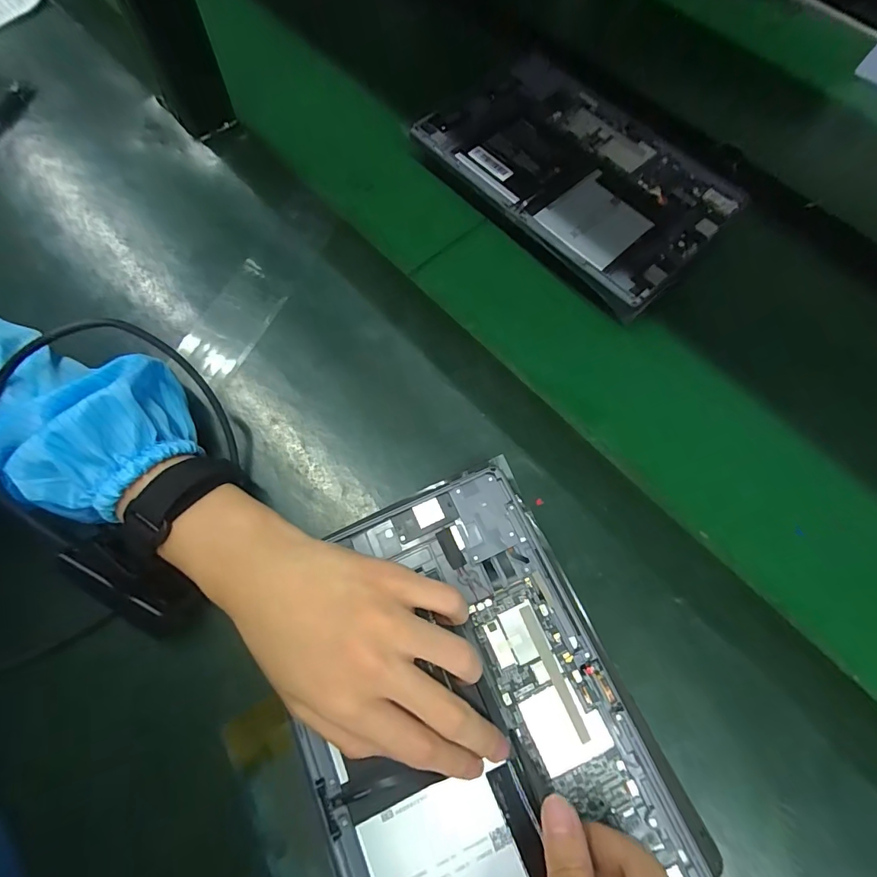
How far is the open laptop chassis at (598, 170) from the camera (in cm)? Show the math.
Endpoints: (428, 114), (660, 293)
Actual span ≈ 26.4 cm
Apparent span = √((660 − 428)² + (293 − 114)²) = 293 px
Focal length ≈ 440 px
Distance = focal length × actual span ÷ apparent span = 440 × 26.4 ÷ 293 = 39.6 cm
